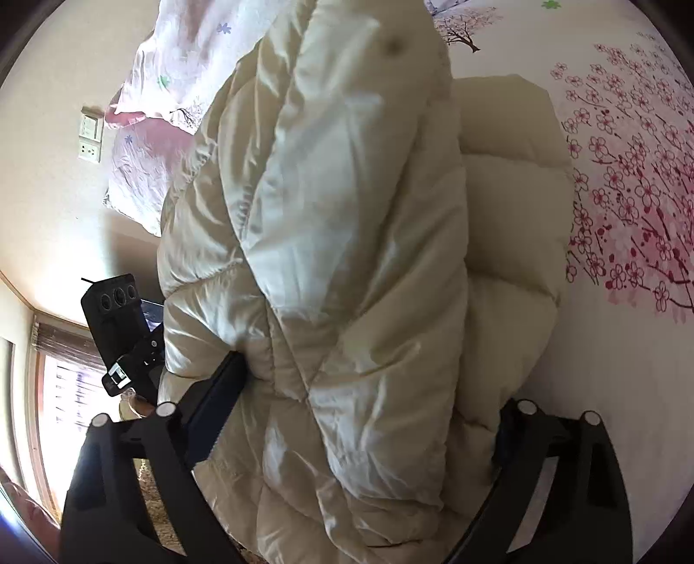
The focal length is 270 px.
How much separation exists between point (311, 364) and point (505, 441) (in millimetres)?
70

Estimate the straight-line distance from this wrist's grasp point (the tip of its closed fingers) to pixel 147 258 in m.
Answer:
1.104

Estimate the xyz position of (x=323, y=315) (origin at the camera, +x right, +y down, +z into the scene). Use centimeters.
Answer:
(-0.7, 0.9, 7.6)

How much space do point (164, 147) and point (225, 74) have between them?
256mm

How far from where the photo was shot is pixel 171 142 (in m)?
0.389

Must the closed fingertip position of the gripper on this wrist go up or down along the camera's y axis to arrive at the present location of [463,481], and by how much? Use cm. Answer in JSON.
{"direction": "down", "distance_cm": 3.4}

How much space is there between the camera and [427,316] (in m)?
0.064

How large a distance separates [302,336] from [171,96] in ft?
1.367

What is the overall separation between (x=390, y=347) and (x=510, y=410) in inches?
2.10

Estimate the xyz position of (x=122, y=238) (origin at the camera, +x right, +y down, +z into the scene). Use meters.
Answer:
(-0.858, -0.170, 0.749)

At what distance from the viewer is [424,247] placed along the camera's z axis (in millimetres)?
63

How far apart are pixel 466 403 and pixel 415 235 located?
0.190 ft

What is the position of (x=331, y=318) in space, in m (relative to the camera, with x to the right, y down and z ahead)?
(-0.004, 0.010, 0.076)

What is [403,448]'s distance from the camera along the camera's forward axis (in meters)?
0.062

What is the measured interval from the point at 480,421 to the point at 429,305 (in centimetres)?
4.8

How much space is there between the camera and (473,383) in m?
0.075

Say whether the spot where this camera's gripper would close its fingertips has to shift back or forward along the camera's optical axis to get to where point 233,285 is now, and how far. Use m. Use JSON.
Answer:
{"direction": "back", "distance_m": 0.030}

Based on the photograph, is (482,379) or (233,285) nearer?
(482,379)

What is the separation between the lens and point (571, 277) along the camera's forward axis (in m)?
0.080

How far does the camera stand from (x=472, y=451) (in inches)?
2.73

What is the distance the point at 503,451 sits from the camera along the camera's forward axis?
62mm

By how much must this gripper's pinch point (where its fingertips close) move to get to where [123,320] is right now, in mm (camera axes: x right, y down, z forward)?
(-239, 4, 79)

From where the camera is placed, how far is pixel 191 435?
6.5 cm
